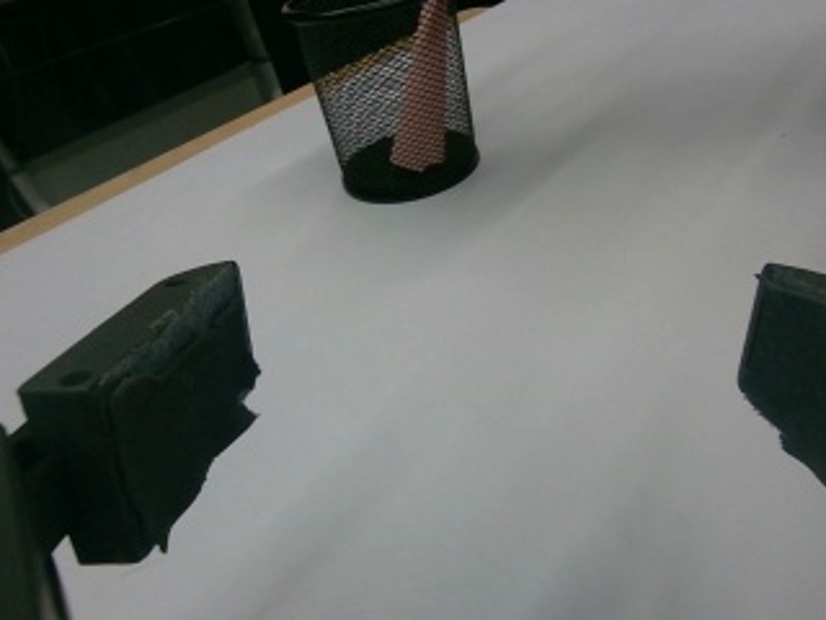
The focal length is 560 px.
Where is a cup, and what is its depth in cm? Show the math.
Pixel: (396, 104)
Edges: (322, 105), (465, 83)
Size in the image = √((465 - 322)² + (105 - 83)²) = 145 px
Actual size ≈ 7.5 cm
Depth = focal length · actual size / size in the image = 560 · 7.5 / 145 = 29.0 cm
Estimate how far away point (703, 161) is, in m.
0.30
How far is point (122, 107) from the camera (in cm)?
158.5
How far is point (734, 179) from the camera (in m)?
0.28
